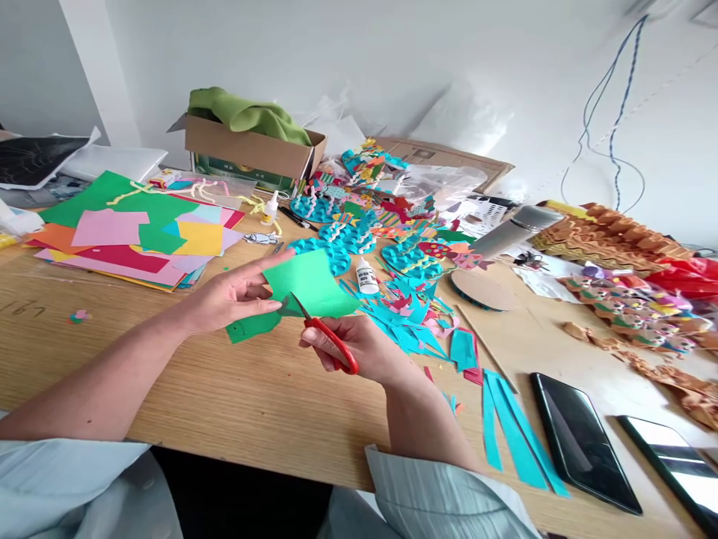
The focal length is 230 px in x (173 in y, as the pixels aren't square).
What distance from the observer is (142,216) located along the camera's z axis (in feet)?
1.144

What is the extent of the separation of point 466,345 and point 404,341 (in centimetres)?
11.2

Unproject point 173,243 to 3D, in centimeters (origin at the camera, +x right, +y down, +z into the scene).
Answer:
(-32.2, -6.3, 34.0)

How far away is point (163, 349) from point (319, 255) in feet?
0.789

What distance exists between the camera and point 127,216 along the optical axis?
0.333 m

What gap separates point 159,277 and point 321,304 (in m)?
0.255

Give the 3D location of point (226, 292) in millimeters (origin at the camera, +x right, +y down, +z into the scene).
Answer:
(-128, 31, 206)

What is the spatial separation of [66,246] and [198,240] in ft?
0.658

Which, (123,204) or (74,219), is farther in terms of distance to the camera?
(123,204)

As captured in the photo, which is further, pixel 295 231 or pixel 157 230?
pixel 295 231

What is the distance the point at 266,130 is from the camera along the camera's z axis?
49.2 cm

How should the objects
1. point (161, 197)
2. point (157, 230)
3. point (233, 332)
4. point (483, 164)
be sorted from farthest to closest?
point (483, 164)
point (161, 197)
point (157, 230)
point (233, 332)

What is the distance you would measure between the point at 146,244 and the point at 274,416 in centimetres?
38.7

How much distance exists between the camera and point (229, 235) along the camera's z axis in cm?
41.7

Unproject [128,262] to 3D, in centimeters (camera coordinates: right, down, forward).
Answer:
(-35.0, -1.5, 27.4)

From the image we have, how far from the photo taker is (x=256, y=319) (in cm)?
24.2

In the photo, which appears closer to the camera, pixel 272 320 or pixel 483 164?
pixel 272 320

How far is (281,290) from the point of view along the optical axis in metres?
0.252

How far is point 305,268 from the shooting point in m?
0.299

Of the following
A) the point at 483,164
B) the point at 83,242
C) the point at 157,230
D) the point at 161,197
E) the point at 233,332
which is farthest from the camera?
the point at 483,164

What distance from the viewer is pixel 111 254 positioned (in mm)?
269

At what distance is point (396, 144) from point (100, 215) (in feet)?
3.151

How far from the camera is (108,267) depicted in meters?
0.253
